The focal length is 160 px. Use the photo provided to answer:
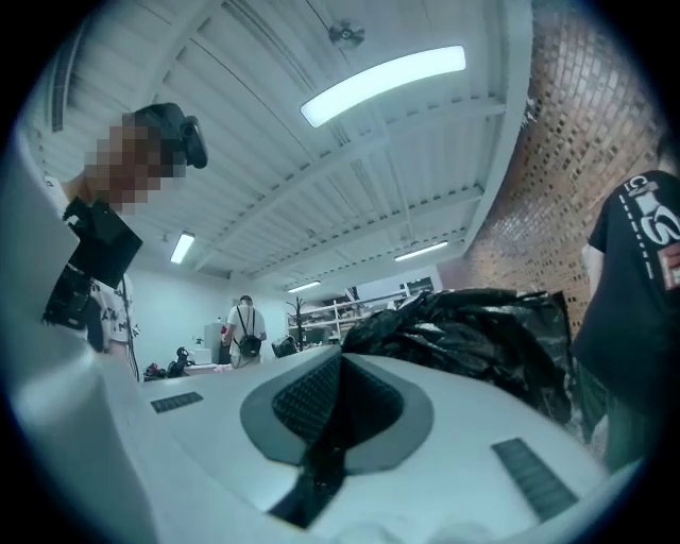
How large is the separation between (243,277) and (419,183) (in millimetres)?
4362

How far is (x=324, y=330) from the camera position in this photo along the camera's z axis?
4223 millimetres

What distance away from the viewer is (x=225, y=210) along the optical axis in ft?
6.426

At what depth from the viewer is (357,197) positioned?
2.187 m

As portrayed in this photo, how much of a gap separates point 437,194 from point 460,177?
1.476 ft

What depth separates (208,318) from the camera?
2996mm

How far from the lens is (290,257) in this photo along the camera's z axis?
3612 millimetres

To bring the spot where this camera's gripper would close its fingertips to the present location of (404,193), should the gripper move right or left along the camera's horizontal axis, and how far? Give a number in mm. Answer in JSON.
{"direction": "right", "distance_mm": 824}

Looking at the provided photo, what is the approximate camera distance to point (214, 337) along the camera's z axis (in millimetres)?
2390

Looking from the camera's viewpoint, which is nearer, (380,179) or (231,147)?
(231,147)

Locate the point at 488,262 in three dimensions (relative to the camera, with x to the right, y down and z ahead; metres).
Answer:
(2.792, -0.129, 2.439)

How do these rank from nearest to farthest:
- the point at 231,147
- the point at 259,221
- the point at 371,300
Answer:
the point at 231,147 → the point at 259,221 → the point at 371,300

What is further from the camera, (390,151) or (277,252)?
(277,252)

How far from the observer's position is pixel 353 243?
3.489m

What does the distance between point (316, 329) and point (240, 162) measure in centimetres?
416.2

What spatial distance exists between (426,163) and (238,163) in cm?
220.5

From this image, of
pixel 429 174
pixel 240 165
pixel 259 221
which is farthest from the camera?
pixel 259 221

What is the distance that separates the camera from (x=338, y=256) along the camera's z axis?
3.978 m

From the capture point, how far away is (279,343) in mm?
2820

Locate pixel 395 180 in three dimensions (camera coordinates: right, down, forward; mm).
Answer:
(721, -1204, 1932)

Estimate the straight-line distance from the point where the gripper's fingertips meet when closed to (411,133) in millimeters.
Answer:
1794

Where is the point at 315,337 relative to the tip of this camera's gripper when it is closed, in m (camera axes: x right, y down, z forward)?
(-0.753, 1.854, 4.180)

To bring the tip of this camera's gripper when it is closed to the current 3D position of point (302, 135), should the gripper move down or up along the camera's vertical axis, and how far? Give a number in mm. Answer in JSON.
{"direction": "up", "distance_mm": 1352}

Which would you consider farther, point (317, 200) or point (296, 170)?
point (317, 200)

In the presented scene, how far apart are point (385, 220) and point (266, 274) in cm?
306.3

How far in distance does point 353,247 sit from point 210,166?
2967 mm

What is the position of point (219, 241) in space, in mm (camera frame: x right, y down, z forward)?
(-2168, -496, 2416)
